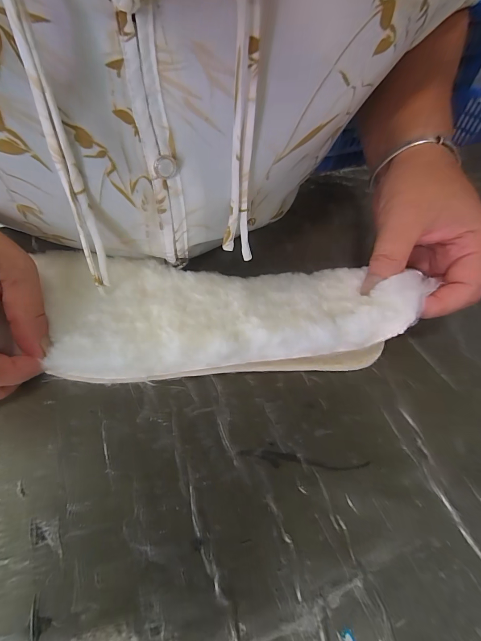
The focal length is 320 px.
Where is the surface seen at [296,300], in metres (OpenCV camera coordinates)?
(0.034, -0.015, 0.217)

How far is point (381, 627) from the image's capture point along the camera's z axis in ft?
0.489

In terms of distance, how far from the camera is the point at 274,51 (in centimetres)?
16.2

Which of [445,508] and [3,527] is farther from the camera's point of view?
[445,508]

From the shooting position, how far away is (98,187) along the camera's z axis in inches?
6.22

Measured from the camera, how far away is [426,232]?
0.735ft

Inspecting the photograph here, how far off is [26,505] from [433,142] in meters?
0.336

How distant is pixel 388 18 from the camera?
0.169 metres

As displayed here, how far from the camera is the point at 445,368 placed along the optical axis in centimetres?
23.7

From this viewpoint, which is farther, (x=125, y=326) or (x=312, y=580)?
(x=125, y=326)

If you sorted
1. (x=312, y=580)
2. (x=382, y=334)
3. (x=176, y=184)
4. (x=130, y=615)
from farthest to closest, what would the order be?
(x=382, y=334), (x=176, y=184), (x=312, y=580), (x=130, y=615)

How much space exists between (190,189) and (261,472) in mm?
163

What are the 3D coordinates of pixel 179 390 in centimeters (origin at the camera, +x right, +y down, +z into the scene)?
(-4.0, 4.2, 19.7)

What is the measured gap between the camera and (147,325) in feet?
0.639

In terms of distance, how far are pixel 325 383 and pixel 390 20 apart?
20.4cm

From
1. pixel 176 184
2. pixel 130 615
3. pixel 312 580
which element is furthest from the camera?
pixel 176 184

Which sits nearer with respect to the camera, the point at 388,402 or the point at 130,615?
the point at 130,615

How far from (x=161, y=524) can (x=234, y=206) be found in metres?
0.178

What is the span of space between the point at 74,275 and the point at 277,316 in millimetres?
142

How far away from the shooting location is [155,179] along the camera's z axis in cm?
16.9

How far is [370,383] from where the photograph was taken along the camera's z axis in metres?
0.222

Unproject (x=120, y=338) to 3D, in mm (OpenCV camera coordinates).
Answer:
(-75, 10, 186)

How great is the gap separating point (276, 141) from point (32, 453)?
0.223m
